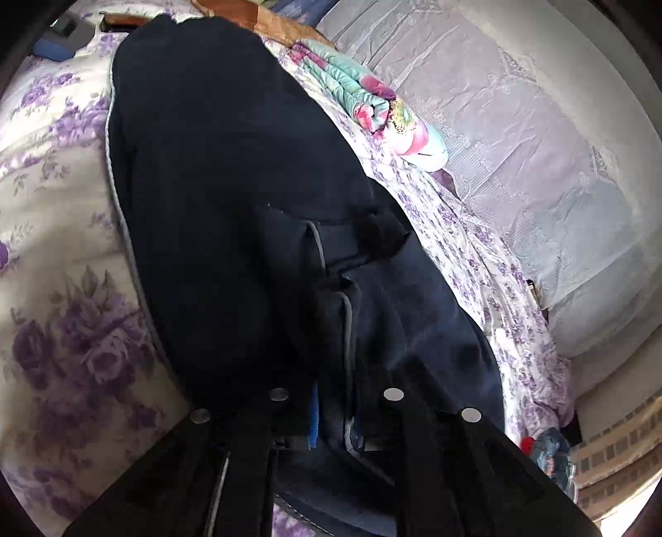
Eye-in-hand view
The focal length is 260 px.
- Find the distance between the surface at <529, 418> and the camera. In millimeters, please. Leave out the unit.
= 420
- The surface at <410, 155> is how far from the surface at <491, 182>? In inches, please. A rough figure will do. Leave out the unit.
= 14
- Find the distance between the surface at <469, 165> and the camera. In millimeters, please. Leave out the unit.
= 699
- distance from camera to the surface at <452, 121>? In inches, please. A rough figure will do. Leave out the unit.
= 26
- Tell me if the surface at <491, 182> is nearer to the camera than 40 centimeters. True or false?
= false
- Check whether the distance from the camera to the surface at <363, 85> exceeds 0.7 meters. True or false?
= false
